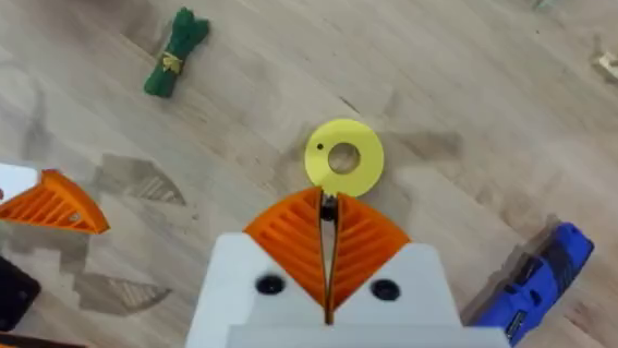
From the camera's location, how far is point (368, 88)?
17.85 inches

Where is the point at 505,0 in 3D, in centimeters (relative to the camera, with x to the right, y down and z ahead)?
(22.3, -19.7, 44.7)

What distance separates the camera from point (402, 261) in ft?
0.467

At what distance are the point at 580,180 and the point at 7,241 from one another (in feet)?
2.195

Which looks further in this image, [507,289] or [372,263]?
[507,289]

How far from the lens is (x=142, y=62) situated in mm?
451

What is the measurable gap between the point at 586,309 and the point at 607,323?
31 mm

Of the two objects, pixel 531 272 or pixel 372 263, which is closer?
pixel 372 263

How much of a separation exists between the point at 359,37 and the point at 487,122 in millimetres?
177

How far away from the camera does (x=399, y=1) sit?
1.465 ft

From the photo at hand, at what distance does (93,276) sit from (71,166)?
0.130 m

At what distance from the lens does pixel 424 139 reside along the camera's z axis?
45.7 cm

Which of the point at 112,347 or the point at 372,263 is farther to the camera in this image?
the point at 112,347

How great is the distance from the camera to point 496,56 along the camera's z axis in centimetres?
45.1

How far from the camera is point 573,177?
461mm

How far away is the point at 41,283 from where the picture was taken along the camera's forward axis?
1.536ft

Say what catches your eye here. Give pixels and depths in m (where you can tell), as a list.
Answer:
- flat yellow ring [343,158]
- green vegetable [176,51]: 0.432 m
- blue screwdriver [530,287]: 0.433 m

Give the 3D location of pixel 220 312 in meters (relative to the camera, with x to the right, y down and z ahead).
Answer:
(-0.027, 0.042, 0.121)
